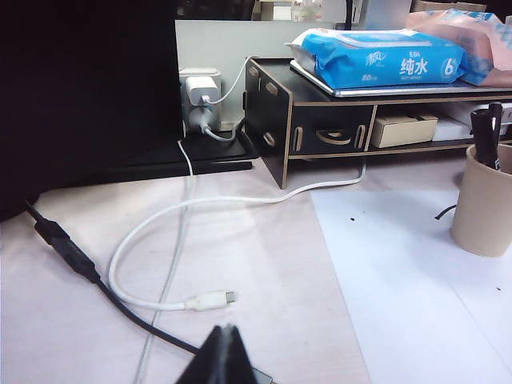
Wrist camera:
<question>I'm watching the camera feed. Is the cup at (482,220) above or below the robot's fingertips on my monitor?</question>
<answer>above</answer>
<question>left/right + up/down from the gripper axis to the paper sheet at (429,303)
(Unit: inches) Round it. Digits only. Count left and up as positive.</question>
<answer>-6, -6</answer>
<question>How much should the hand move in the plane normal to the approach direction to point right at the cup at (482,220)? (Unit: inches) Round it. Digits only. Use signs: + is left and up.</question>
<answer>-8, -4</answer>
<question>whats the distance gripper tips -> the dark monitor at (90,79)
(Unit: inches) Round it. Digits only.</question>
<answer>12</answer>
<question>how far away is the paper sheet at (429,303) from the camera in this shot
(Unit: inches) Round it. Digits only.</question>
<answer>12</answer>
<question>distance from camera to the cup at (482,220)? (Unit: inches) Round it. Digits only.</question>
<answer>14</answer>
